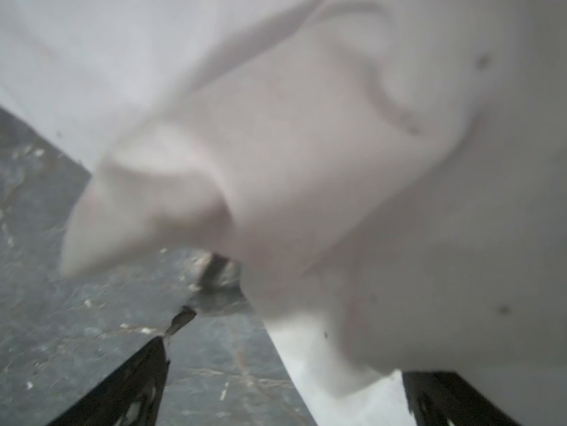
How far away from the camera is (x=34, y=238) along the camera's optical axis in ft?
0.355

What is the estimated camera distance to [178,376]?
12.3 centimetres

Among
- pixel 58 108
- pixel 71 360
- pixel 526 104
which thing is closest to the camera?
pixel 526 104

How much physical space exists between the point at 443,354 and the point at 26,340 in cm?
21.0

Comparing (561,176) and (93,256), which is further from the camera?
(93,256)

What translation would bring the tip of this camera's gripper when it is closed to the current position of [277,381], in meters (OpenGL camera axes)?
(-0.003, -0.024, -0.018)

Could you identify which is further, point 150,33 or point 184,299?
point 184,299

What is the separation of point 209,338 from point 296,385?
0.045 metres

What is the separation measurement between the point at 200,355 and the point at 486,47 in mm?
149

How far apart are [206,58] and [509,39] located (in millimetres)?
80

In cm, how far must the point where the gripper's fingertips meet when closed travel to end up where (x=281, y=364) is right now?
2.0

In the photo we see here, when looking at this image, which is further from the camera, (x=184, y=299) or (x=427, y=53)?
(x=184, y=299)

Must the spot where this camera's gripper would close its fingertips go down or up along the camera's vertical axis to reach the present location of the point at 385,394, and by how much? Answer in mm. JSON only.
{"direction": "down", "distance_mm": 24}

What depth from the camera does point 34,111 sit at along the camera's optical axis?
0.086m

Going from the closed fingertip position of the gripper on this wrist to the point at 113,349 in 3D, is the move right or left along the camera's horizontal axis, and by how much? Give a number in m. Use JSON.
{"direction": "left", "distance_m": 0.088}

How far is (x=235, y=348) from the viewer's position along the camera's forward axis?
0.360 feet

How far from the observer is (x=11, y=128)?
0.091m

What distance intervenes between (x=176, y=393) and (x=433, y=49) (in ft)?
0.573

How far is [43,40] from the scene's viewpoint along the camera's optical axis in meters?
0.076

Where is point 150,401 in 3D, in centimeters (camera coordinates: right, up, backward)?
(-4.6, -6.1, -8.3)

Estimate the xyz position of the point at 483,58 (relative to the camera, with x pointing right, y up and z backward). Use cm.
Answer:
(5.2, 3.8, -6.1)

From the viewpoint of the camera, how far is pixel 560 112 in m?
0.062

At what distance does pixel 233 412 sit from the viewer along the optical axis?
12.5 centimetres

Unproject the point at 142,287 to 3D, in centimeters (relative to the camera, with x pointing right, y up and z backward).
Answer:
(-6.2, -3.1, -10.7)

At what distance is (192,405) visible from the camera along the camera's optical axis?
129mm

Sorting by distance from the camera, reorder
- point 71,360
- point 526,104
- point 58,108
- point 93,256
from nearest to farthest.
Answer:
point 526,104 < point 58,108 < point 93,256 < point 71,360

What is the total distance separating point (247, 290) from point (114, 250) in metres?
0.057
